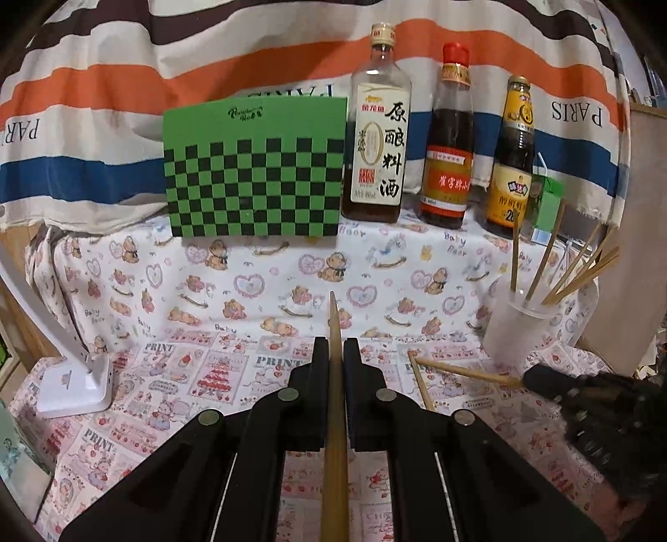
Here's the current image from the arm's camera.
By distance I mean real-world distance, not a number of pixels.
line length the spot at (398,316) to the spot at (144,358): 34.9 cm
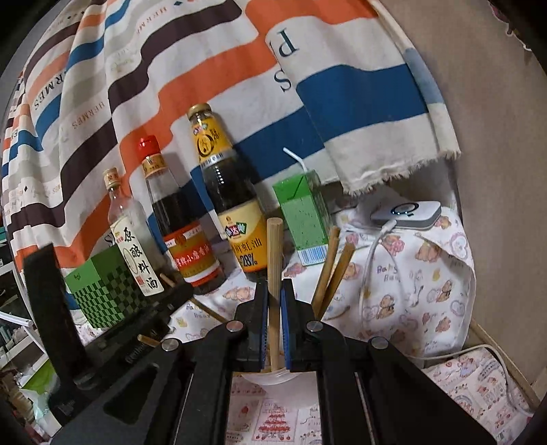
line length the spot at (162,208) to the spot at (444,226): 38.4 cm
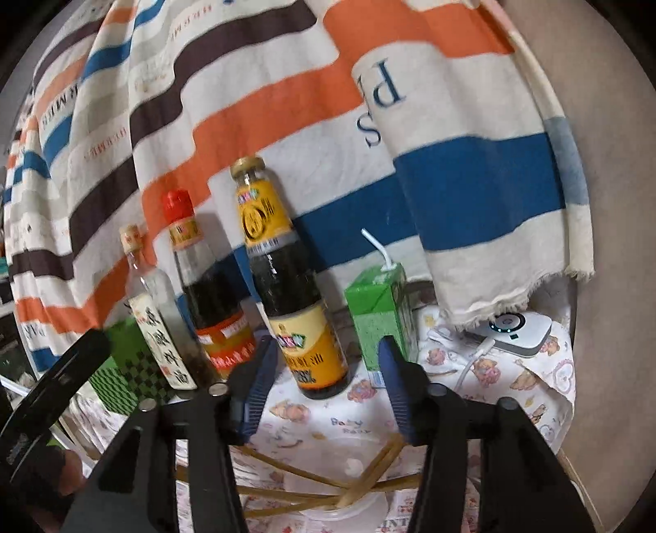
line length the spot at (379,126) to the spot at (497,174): 8.4 cm
